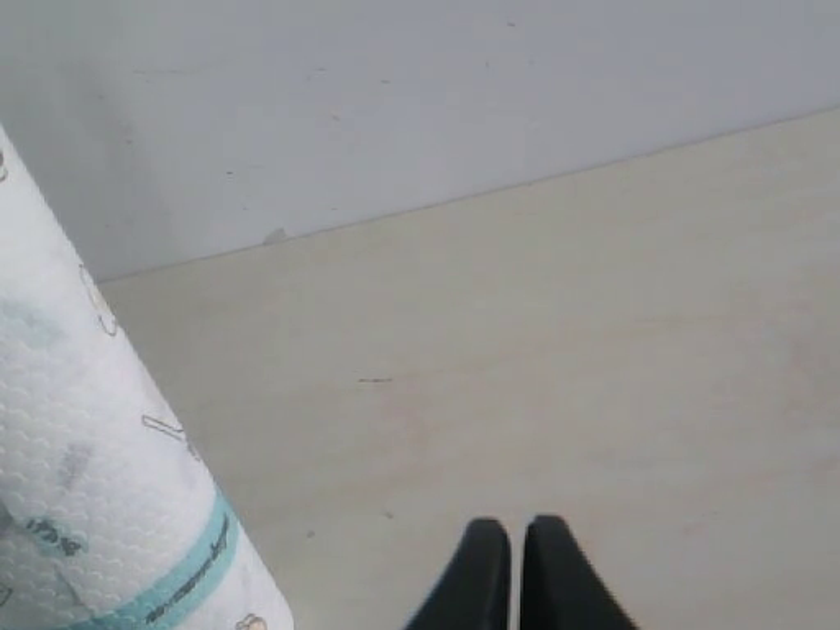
For the TCP to aim directly at the paper towel roll, the required in-plane correction is 12.4 centimeters to the left and 9.6 centimeters down.
From the lens, the paper towel roll is about 27.0 centimeters away.
